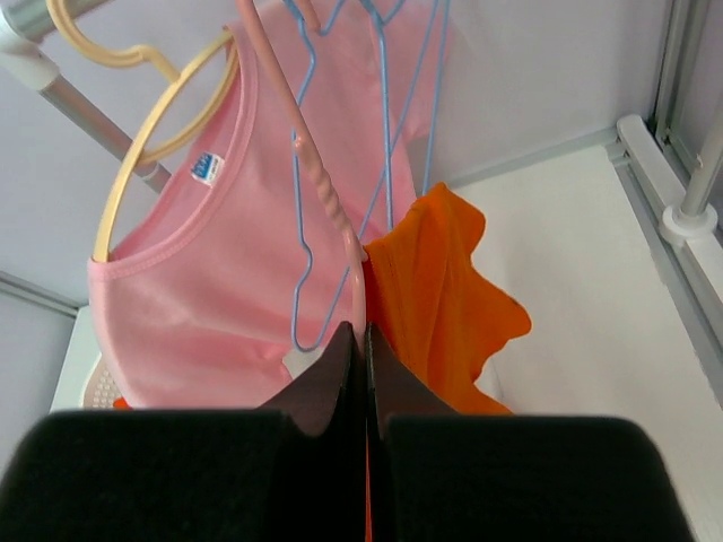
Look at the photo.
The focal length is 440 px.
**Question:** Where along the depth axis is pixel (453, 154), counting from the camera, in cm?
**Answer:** 67.7 cm.

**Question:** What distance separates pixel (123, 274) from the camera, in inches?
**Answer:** 12.3 in.

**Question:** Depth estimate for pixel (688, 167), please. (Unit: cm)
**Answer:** 59.0 cm.

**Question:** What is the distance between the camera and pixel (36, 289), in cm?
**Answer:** 92.2 cm.

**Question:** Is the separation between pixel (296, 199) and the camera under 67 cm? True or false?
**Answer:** True.

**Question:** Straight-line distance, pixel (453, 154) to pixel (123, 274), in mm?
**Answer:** 512 mm.

